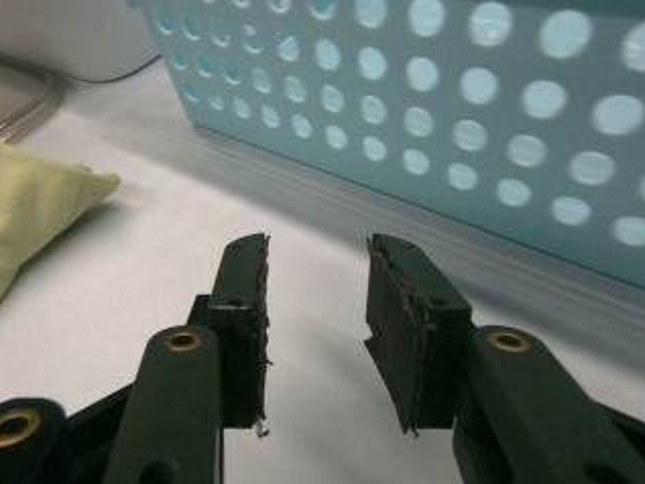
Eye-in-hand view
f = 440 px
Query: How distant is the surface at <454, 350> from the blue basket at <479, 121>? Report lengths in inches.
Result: ~2.8 inches
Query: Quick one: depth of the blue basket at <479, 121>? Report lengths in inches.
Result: ~4.8 inches
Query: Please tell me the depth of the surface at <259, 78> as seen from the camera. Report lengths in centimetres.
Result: ~15.8 centimetres
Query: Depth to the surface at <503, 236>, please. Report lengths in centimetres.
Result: ~14.6 centimetres
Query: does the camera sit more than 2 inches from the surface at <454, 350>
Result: yes
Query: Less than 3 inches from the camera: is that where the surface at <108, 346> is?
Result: no
